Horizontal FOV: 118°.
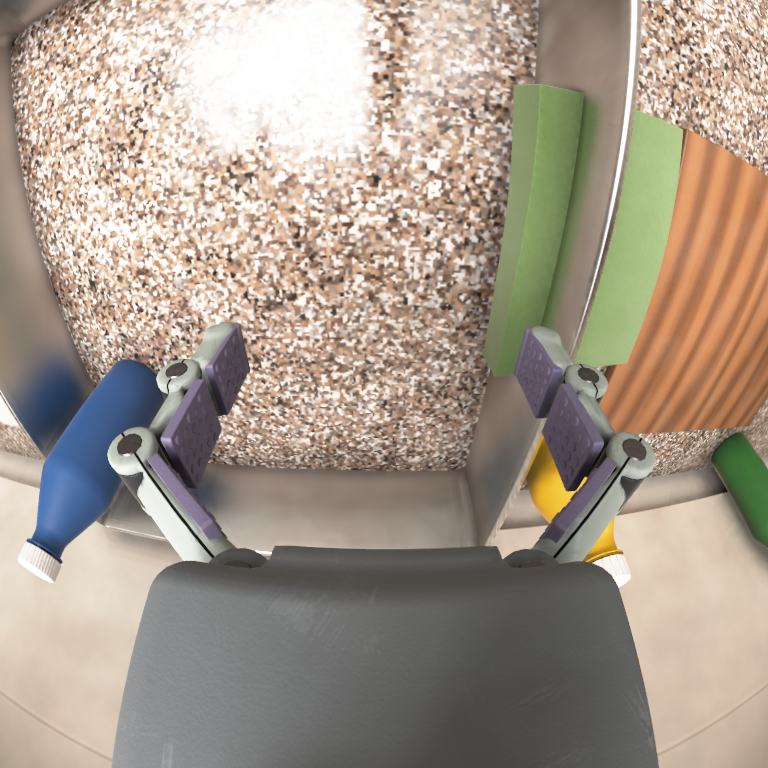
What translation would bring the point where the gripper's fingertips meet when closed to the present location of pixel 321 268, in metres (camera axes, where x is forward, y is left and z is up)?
(0.127, 0.046, 0.072)

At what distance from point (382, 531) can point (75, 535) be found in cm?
28.3

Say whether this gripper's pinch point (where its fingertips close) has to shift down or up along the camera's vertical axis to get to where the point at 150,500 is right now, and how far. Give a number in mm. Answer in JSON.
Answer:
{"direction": "down", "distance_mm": 43}

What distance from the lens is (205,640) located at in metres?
0.037

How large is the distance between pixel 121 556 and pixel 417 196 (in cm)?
47.2

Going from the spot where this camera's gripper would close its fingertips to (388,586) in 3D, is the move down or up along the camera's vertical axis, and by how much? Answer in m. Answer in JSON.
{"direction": "down", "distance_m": 0.043}

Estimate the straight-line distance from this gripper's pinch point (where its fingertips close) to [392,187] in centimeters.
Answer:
14.9

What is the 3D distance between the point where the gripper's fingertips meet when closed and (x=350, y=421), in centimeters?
23.4

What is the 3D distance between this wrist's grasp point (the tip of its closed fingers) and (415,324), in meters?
0.164

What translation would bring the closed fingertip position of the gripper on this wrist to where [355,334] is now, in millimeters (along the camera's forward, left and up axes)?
(164, 23, 26)

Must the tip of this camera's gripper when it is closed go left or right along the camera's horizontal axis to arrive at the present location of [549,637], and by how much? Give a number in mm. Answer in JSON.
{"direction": "right", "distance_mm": 23}

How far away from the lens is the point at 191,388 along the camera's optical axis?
0.101 metres

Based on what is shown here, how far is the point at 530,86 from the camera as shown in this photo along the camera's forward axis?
0.130 meters

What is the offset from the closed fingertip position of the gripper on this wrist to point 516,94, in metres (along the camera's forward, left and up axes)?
(0.004, -0.068, 0.134)

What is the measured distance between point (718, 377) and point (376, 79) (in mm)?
458

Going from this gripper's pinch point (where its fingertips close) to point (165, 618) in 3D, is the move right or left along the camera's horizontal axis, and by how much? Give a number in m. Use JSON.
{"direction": "left", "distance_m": 0.030}

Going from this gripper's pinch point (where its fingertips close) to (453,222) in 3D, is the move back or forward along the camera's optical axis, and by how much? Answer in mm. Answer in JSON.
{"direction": "forward", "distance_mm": 105}

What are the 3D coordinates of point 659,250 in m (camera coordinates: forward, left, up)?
(0.193, -0.186, 0.090)

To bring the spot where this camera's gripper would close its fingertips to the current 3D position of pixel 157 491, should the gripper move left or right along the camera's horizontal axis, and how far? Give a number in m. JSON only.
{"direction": "left", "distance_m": 0.052}

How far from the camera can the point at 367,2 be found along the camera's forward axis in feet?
0.476
